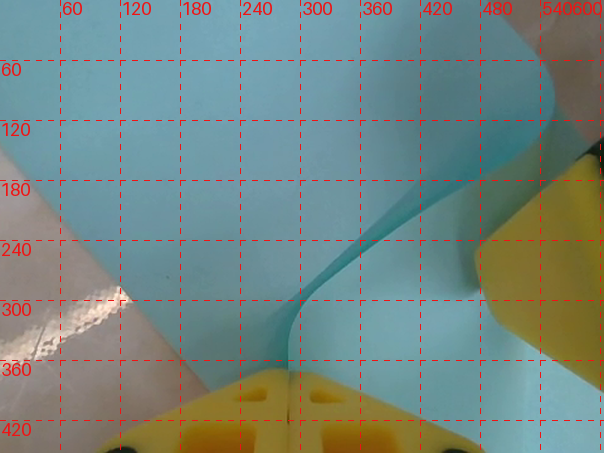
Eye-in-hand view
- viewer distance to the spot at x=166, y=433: 67 mm
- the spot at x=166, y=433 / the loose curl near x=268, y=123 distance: 59 mm
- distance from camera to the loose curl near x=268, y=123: 99 mm
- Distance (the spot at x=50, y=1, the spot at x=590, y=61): 115 mm
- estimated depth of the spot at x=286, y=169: 99 mm
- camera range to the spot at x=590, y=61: 112 mm
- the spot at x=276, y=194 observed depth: 99 mm
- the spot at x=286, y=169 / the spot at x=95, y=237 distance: 39 mm
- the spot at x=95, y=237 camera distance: 93 mm
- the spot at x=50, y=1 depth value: 91 mm
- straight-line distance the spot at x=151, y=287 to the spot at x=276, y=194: 30 mm
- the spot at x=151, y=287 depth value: 94 mm
